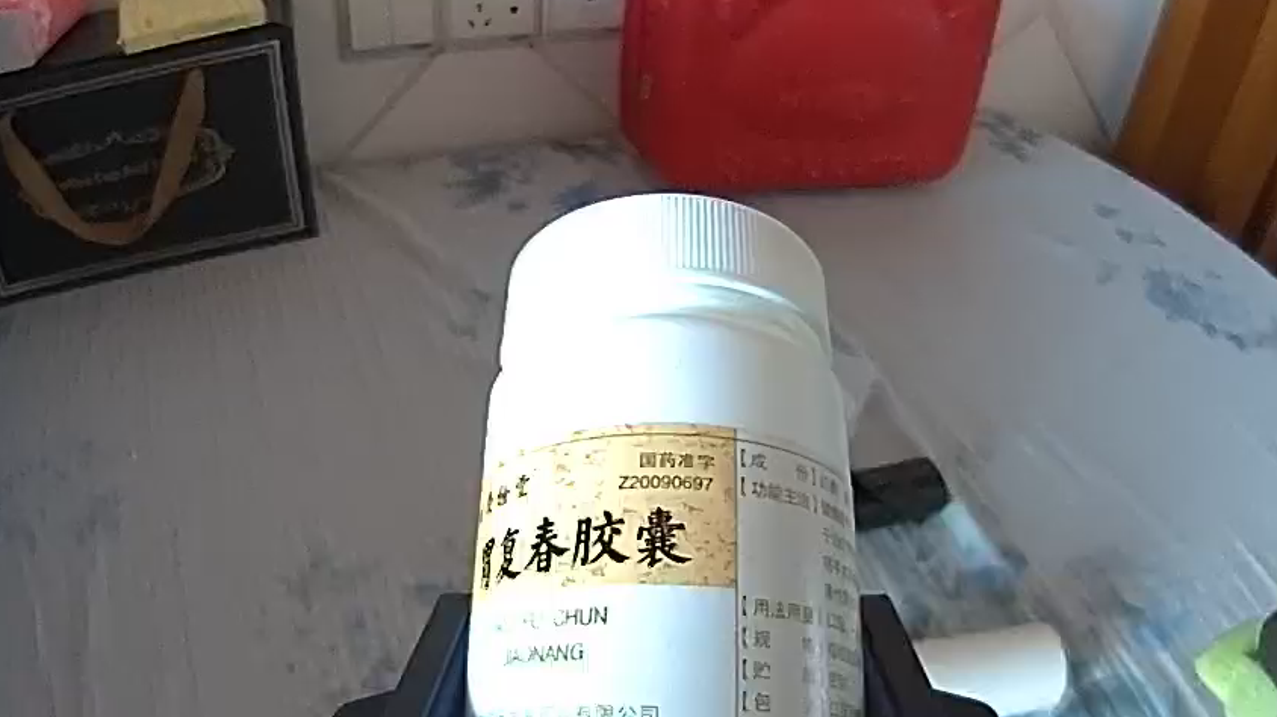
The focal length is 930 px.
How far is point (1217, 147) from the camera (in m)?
0.977
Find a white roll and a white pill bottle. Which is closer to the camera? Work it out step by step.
White roll: pixel (1017, 669), depth: about 42.3 cm
White pill bottle: pixel (664, 642), depth: about 8.6 cm
Comparison: 8.6 < 42.3
Answer: white pill bottle
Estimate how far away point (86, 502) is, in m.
0.483
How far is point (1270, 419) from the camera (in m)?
0.638
